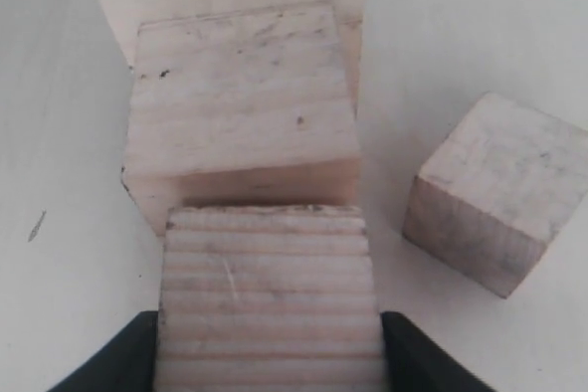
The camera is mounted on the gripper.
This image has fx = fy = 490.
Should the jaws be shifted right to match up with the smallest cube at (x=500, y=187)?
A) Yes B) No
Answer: A)
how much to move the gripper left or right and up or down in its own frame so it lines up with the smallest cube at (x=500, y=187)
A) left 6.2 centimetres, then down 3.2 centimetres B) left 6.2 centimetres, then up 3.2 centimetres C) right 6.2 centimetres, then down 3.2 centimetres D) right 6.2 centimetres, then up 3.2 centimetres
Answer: D)
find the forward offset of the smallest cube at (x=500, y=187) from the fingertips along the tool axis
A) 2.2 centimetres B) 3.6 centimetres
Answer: A)
